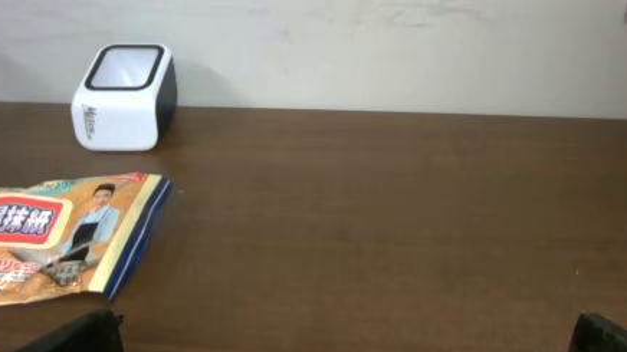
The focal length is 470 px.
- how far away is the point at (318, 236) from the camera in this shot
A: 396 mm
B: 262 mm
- A
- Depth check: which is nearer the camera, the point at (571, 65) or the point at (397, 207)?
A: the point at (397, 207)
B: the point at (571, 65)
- A
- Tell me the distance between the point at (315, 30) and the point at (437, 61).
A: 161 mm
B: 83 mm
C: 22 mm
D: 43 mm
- A
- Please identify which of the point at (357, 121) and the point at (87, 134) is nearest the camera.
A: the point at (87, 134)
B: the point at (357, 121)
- A
